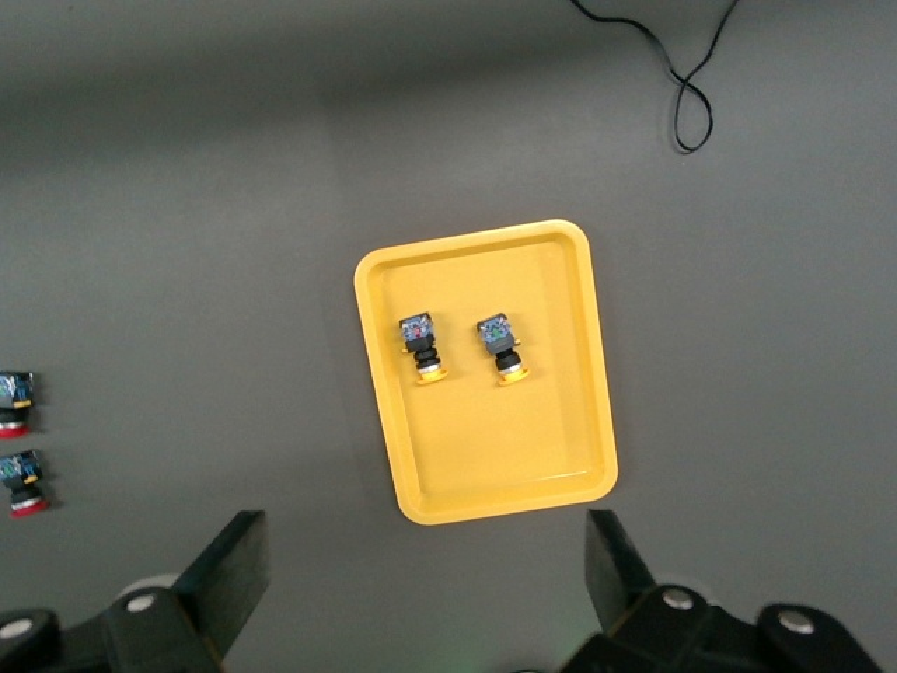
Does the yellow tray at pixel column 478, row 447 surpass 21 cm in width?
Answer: yes
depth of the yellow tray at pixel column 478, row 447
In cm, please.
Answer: 67.0
